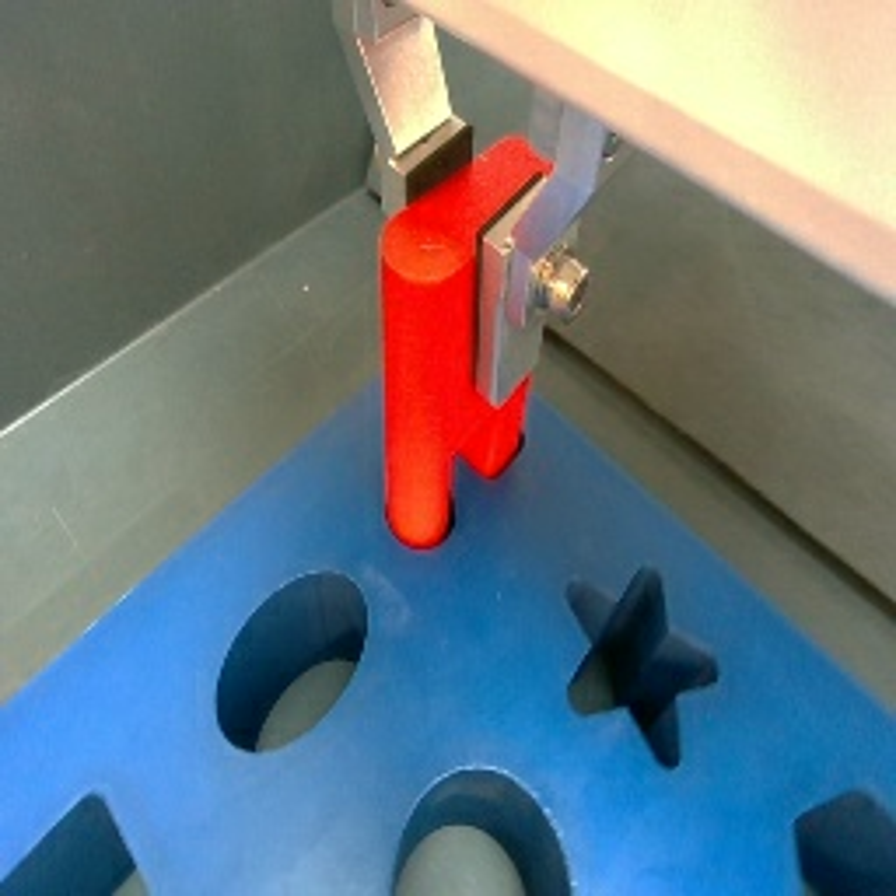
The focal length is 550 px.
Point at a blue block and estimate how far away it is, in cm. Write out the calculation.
Location: (456, 708)
Endpoints: (78, 642), (806, 642)
Size in the image = 806 - 78 = 728 px
Real size ≈ 21.1 cm
Depth = focal length · real size / size in the image = 550 · 21.1 / 728 = 15.9 cm
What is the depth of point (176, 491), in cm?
23.3
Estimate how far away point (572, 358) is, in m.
0.290
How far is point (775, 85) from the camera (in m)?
0.061
